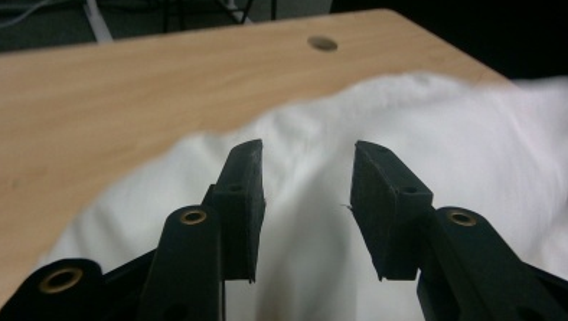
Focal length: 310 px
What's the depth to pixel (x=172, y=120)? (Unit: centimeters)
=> 32.5
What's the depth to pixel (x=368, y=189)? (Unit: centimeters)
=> 9.4
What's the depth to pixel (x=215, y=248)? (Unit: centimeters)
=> 6.1
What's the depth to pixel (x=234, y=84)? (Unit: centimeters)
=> 38.6
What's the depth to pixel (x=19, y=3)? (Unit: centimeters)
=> 162.7
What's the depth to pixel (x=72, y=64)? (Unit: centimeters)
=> 36.6
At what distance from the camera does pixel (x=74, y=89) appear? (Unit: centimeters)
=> 33.6
